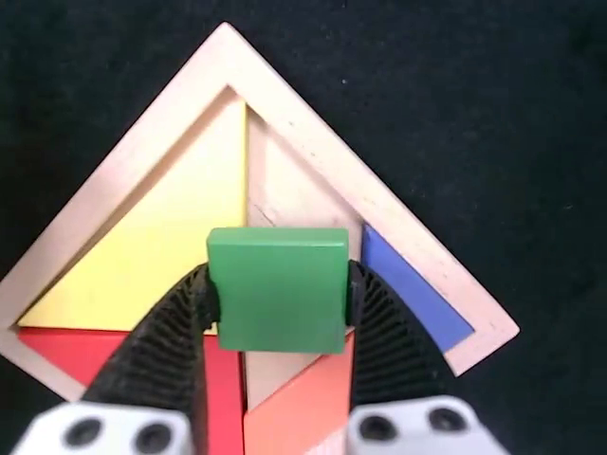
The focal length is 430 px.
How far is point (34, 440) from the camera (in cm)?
7.1
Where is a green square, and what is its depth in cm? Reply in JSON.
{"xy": [279, 279], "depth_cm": 11.5}
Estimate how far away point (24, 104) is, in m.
0.12
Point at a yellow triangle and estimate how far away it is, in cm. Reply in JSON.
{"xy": [156, 244], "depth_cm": 12.8}
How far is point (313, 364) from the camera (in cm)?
14.0
